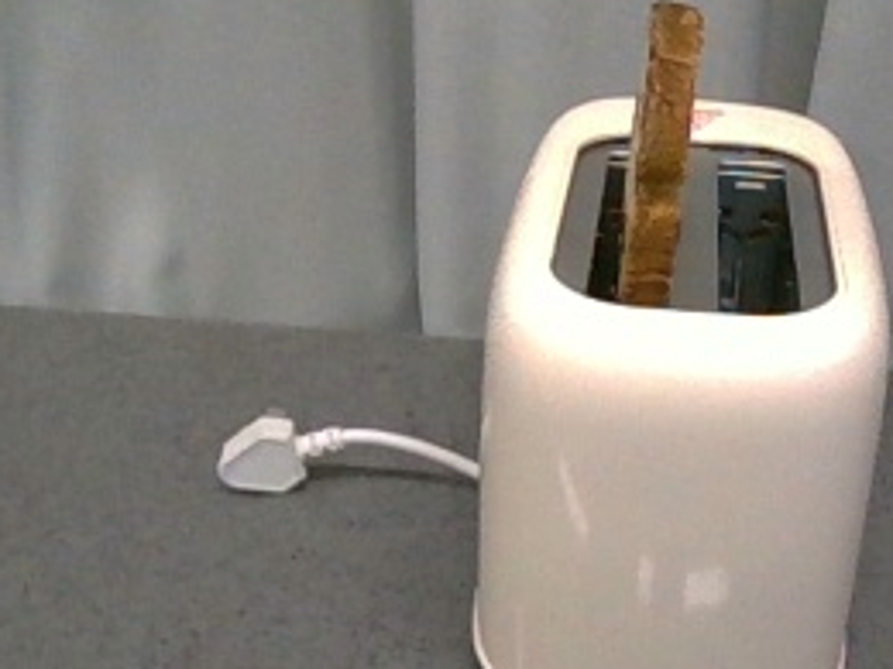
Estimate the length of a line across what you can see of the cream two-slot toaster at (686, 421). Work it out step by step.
True size ~ 12.5 cm
Edge pixels: (482, 411), (876, 431)
Size in the image = sqrt((876 - 482)**2 + (431 - 411)**2) = 395 px
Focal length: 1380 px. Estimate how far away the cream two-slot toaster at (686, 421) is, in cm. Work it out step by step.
Depth = focal length * true size / size in the image = 1380 * 12.5 / 395 = 43.7 cm
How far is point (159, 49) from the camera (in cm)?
67.4
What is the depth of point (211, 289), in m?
0.750
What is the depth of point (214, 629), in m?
0.537
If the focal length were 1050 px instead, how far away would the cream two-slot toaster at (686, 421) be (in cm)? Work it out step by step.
Depth = focal length * true size / size in the image = 1050 * 12.5 / 395 = 33.2 cm
